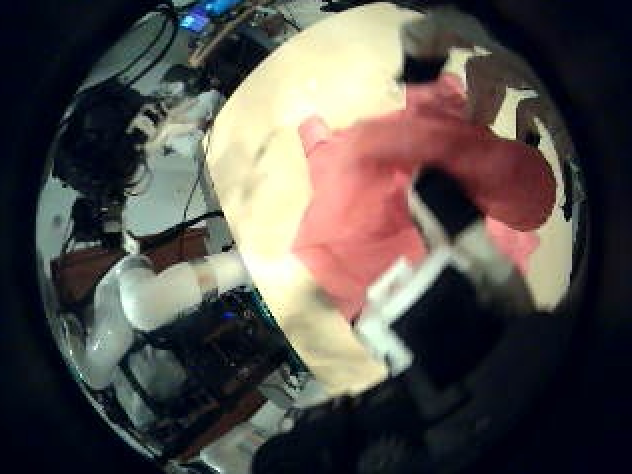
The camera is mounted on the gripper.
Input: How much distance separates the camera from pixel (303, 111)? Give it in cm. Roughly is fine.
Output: Looks like 21 cm.
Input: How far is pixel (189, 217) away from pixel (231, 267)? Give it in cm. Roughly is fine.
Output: The distance is about 157 cm.
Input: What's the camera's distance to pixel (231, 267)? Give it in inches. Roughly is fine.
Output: Close to 13 in.
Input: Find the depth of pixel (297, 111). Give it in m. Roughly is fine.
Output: Estimated at 0.21 m.
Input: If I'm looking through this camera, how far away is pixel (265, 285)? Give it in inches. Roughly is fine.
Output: Looks like 12 in.
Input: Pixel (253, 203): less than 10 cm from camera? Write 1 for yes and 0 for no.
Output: 0
